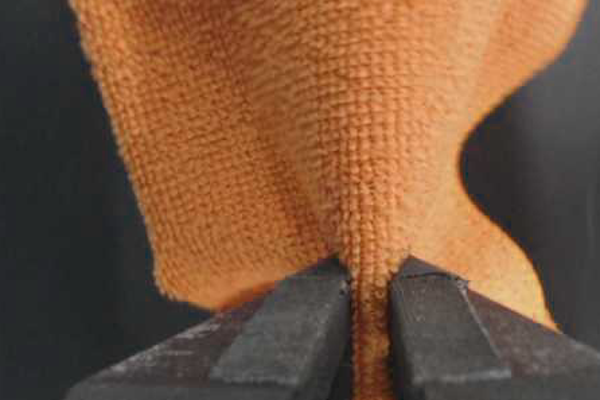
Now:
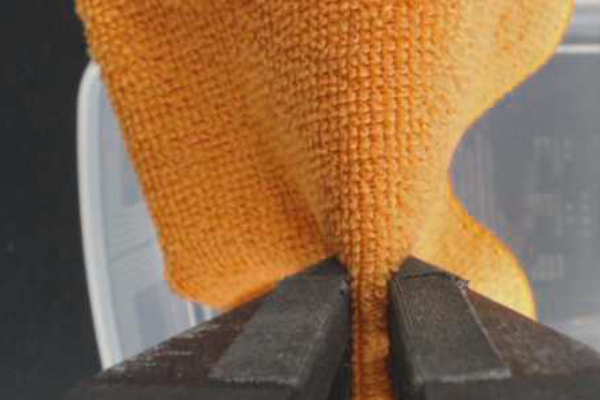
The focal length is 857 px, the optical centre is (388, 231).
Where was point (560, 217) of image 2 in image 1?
out of view
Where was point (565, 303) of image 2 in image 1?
out of view
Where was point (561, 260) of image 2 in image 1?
out of view
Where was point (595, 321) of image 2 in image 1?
out of view
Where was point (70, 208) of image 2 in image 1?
out of view
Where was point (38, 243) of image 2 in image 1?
out of view
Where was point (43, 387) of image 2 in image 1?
out of view
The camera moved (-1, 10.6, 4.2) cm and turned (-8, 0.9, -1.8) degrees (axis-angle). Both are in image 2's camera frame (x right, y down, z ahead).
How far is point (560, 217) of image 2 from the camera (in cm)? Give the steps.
In image 1: out of view, so can't triangulate
Depth by eye ≈ 32.3 cm
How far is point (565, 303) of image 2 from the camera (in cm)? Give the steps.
In image 1: out of view, so can't triangulate
Depth by eye ≈ 32.9 cm
